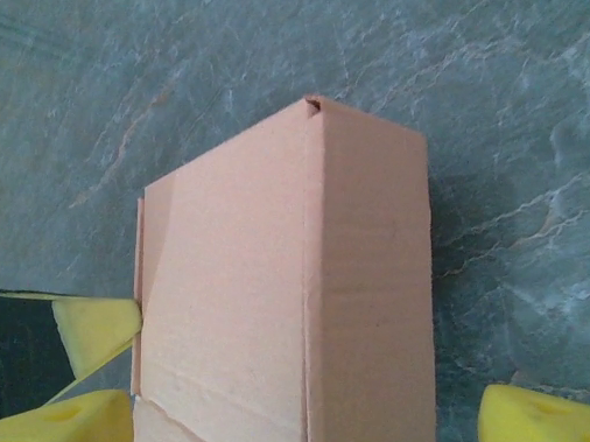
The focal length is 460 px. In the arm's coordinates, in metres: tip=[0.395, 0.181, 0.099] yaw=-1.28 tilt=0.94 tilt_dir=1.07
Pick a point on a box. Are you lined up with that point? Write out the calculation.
Box: at (240, 299)
Spot straight below the gripper: (319, 404)
Offset right in the picture ≈ -0.034 m
Offset up in the picture ≈ 0.023 m
Picture right, in the arm's axes = (cos(yaw), sin(yaw)) = (cos(-1.28), sin(-1.28)) = (0.287, -0.958)
Picture up, in the arm's axes = (-sin(yaw), cos(yaw)) = (0.958, 0.287)
Move = offset right × picture right + offset up × picture up = -0.034 × (0.287, -0.958) + 0.023 × (0.958, 0.287) = (0.012, 0.039) m
Goal = tip + move = (0.395, 0.181) + (0.012, 0.039) = (0.407, 0.220) m
Length of the move = √(0.012² + 0.039²) = 0.041 m
Lined up (within 0.02 m)? 0.041 ≥ 0.02, so no
